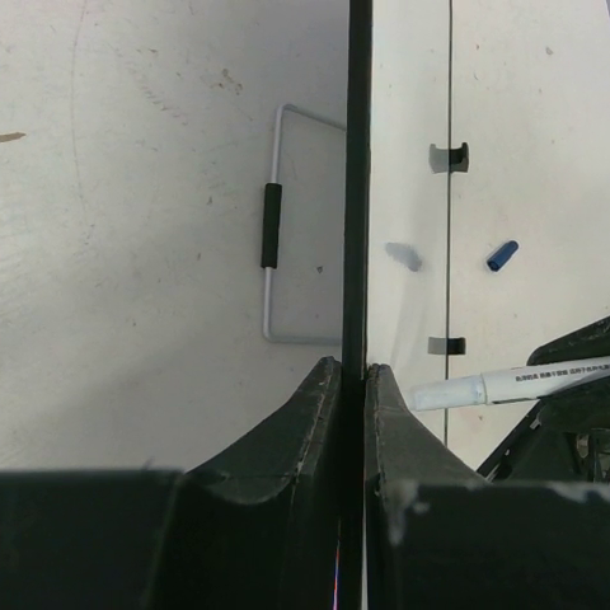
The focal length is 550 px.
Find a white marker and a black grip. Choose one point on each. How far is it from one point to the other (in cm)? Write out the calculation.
White marker: at (529, 381), depth ≈ 16.4 cm
Black grip: at (271, 216), depth ≈ 34.2 cm
Offset across the image ≈ 13.6 cm
Depth offset = 34.2 − 16.4 = 17.8 cm
Straight-line distance = √(offset across the image² + depth offset²) = √(13.6² + 17.8²) = 22.4 cm
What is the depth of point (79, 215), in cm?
27.0
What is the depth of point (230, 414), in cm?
32.0
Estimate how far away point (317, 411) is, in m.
0.10
